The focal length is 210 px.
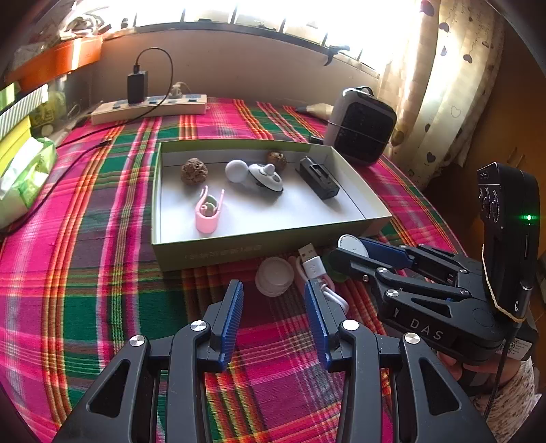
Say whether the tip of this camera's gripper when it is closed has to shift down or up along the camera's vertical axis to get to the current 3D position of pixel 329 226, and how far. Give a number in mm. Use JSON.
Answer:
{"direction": "up", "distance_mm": 40}

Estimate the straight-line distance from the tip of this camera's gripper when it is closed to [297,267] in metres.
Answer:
0.036

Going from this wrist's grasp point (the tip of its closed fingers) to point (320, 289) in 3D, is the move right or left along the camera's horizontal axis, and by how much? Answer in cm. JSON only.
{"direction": "right", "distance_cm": 2.5}

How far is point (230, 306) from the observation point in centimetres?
9.3

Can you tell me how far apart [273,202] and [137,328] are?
0.179m

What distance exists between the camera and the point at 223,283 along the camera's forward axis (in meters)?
0.156

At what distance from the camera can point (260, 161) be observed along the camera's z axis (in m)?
0.269

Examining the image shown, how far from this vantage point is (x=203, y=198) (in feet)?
0.590

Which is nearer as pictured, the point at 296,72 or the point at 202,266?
the point at 202,266

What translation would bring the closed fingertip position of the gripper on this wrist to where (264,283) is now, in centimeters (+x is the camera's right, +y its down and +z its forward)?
(-0.5, 0.2, 1.8)

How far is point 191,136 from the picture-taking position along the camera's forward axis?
0.937 ft

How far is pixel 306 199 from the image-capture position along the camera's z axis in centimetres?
24.8

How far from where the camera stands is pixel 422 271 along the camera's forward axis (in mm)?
147

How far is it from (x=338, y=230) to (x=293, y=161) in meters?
0.144

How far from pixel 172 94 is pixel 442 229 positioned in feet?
1.993

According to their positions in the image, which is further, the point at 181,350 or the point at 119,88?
the point at 119,88

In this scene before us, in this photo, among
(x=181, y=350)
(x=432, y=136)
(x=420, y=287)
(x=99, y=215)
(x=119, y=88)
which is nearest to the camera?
(x=181, y=350)

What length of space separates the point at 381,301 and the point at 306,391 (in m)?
0.083

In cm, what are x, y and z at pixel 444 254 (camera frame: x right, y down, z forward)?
(15.6, 2.1, 14.4)

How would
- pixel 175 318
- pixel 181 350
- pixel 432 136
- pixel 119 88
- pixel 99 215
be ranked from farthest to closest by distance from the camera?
pixel 432 136 → pixel 119 88 → pixel 99 215 → pixel 175 318 → pixel 181 350

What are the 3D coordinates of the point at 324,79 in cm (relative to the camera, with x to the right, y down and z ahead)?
(16.3, -47.9, 52.1)

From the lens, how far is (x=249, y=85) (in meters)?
0.496

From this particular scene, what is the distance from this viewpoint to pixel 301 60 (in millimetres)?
460

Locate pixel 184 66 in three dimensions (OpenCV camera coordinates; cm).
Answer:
(-23.8, -44.3, 39.5)

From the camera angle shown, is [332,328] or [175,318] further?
[175,318]

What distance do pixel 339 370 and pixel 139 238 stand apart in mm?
177
